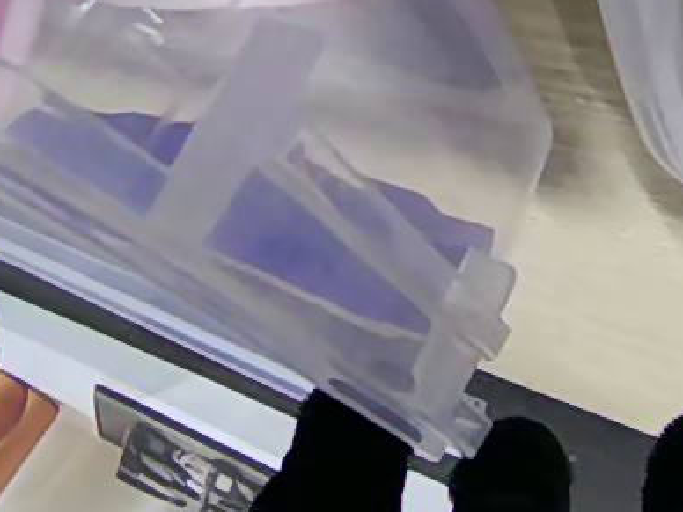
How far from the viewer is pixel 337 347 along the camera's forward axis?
0.122 m

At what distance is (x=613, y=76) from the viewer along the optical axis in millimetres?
160

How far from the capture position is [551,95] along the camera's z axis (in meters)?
0.177

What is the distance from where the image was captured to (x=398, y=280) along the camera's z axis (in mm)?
128

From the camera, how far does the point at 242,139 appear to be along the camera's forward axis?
113 millimetres

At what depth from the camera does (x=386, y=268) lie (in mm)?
126

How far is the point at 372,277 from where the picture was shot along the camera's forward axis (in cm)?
12.5

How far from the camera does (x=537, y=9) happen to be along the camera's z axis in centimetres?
15.2

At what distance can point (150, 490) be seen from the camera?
2.016ft
